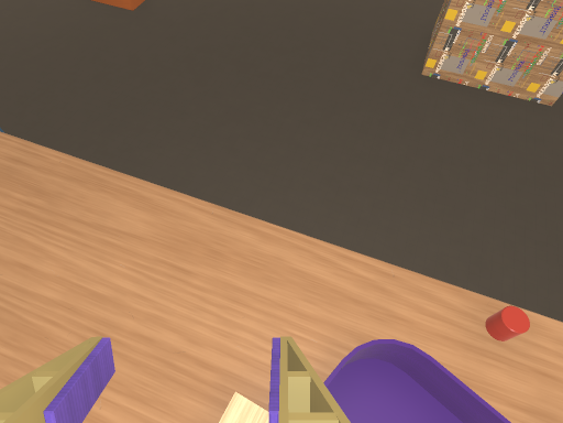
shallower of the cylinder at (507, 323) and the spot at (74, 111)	the cylinder at (507, 323)
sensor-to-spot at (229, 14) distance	1.89 meters
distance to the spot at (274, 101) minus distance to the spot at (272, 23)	-0.33 meters
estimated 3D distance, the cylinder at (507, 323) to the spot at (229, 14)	1.98 meters
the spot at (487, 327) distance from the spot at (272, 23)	1.86 meters
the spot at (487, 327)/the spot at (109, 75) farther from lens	the spot at (109, 75)
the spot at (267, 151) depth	1.38 meters
